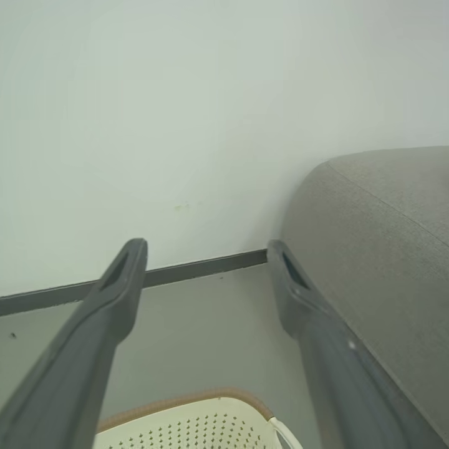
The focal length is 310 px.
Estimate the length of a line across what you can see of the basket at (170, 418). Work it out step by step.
Real size ~ 20.9 cm
Opposite edges: (108, 418), (276, 418)
Apparent size = 276 - 108 = 168 px
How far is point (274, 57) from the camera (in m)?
0.53
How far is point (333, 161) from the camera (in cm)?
62.0
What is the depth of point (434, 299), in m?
0.41
